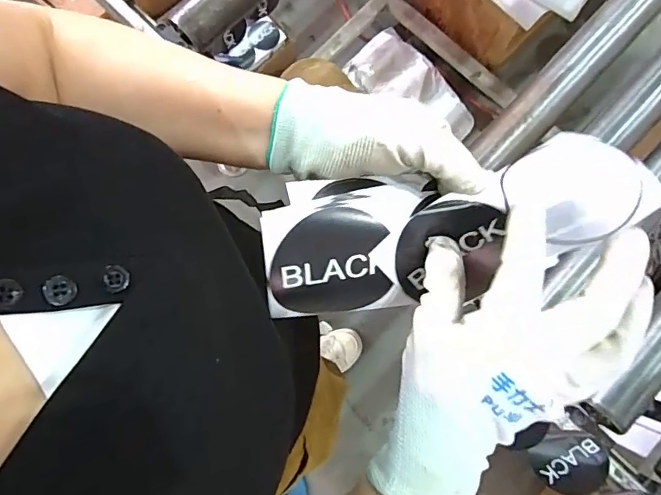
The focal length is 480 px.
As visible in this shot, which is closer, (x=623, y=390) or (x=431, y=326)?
(x=431, y=326)

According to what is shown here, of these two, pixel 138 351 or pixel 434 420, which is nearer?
pixel 138 351

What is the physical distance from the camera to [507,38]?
1056 millimetres

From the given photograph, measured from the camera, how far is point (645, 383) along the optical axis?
1.774ft

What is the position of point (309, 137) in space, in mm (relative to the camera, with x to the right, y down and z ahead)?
(-13, -66, 283)

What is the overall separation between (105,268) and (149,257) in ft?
0.056

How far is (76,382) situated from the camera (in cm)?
17.1

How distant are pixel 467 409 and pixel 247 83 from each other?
8.81 inches

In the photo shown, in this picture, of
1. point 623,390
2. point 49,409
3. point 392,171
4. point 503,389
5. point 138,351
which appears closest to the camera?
point 49,409

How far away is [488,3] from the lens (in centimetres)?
102.6

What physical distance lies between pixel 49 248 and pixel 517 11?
3.460ft

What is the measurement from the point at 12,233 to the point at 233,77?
16.7cm

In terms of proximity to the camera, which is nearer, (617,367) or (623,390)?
(617,367)

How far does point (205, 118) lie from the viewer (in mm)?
298

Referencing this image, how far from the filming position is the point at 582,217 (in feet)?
0.962

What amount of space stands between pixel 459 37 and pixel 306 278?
1154 mm

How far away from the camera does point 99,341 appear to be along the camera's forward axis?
0.585 ft

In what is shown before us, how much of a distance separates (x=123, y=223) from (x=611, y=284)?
231 mm

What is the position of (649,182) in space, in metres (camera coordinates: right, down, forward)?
(0.191, -0.040, 0.288)

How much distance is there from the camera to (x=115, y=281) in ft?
0.622

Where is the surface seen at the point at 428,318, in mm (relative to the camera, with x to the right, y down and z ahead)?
(57, 40, 284)

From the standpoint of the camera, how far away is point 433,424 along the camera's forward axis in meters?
0.257

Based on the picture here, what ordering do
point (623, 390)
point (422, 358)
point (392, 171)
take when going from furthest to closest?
point (623, 390) > point (392, 171) > point (422, 358)
